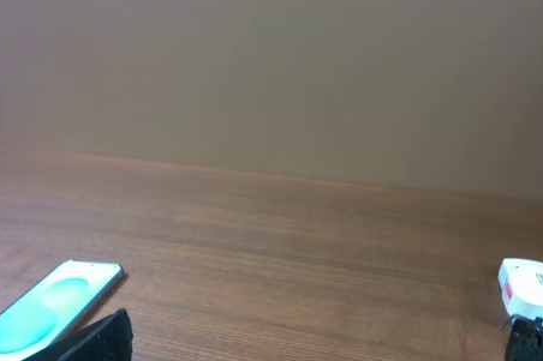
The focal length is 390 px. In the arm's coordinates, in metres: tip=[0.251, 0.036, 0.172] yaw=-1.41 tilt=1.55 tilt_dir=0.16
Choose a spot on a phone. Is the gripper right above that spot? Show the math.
Phone: pixel (48, 310)
Spot straight below the gripper: below the picture
Error right in the picture ≈ -0.234 m
Error up in the picture ≈ 0.192 m
Picture right, in the arm's axes = (cos(yaw), sin(yaw)) = (cos(-1.41), sin(-1.41)) = (0.160, -0.987)
Picture up, in the arm's axes = (-sin(yaw), cos(yaw)) = (0.987, 0.160)
Move = error right · picture right + error up · picture up = -0.234 · (0.160, -0.987) + 0.192 · (0.987, 0.160) = (0.152, 0.262) m
Goal = tip + move = (0.251, 0.036) + (0.152, 0.262) = (0.403, 0.298) m
Length of the move = √(0.152² + 0.262²) = 0.303 m
Lined up (within 0.02 m)? 0.303 ≥ 0.02, so no
